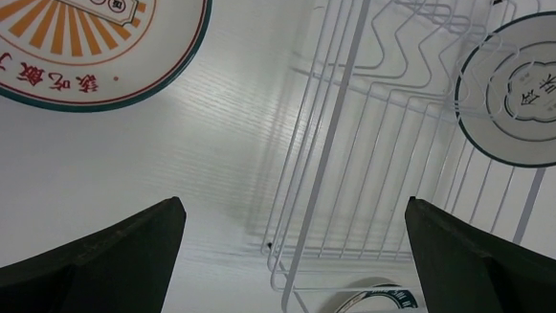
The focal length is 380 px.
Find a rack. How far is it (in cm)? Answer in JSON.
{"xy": [409, 0], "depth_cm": 43.1}
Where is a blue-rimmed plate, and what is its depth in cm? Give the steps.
Location: (534, 90)
Edge pixels: (533, 14), (533, 167)
Apparent span = 167 - 14 = 153 px
True span ~ 17.9 cm
Distance = focal length * true span / apparent span = 380 * 17.9 / 153 = 44.5 cm
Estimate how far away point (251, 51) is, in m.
0.36
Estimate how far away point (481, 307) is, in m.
0.08
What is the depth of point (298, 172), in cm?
41.2
